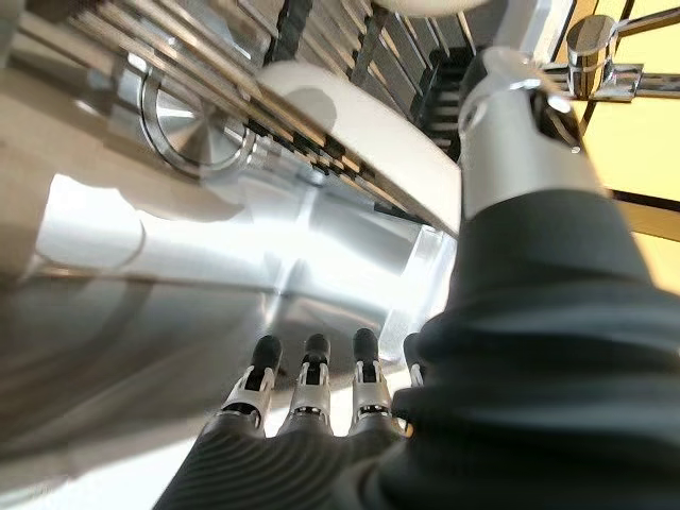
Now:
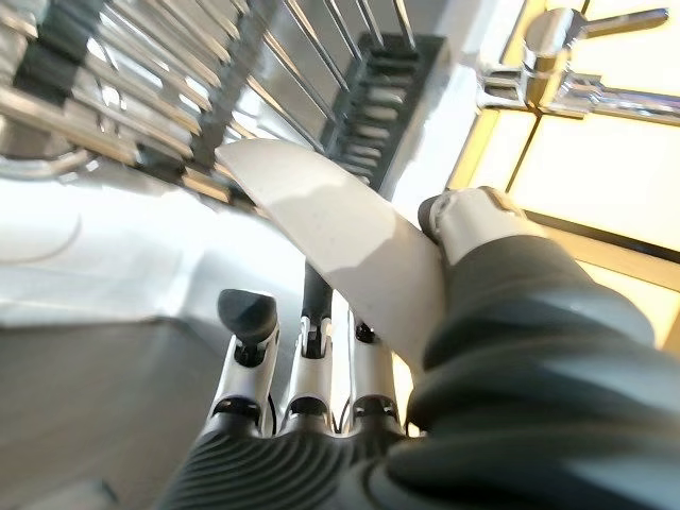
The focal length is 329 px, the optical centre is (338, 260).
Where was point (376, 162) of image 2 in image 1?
[447, 148]
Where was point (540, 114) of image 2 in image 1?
[591, 101]
